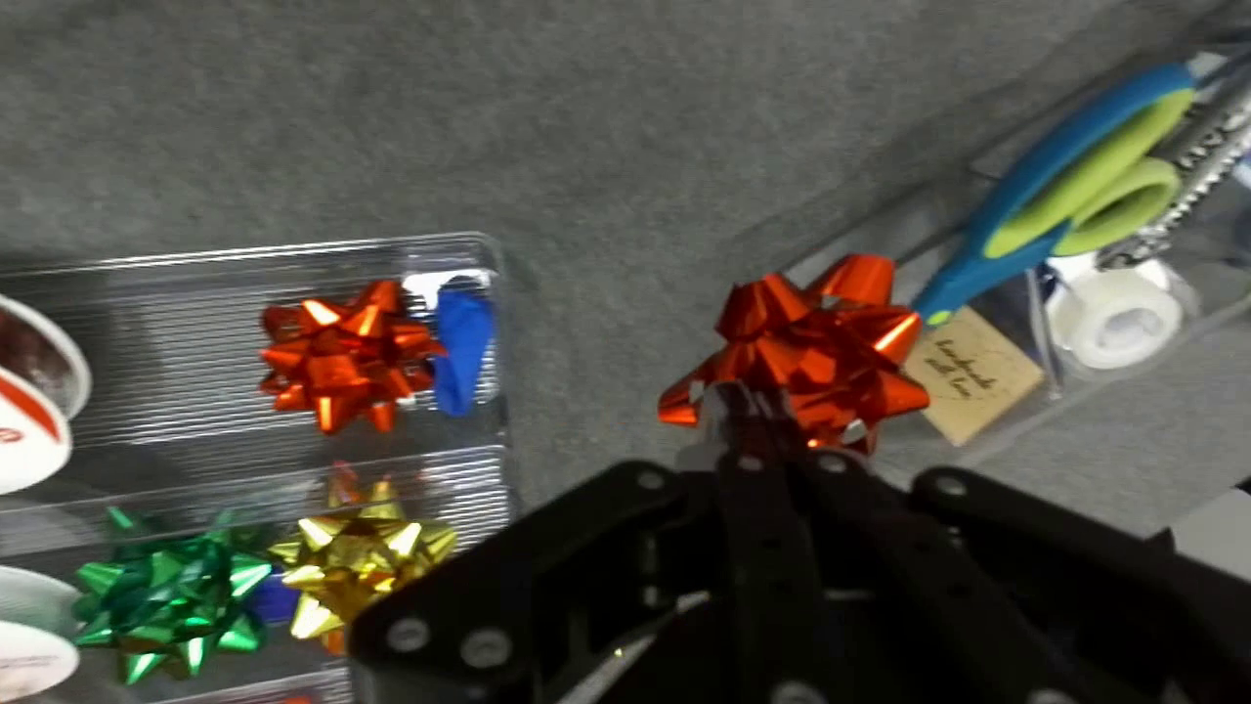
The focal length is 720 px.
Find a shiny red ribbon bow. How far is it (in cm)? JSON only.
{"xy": [349, 350], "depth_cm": 27.0}
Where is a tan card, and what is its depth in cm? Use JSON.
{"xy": [974, 373], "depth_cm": 34.1}
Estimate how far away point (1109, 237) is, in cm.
28.9
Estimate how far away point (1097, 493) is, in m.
0.474
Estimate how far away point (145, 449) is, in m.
0.302
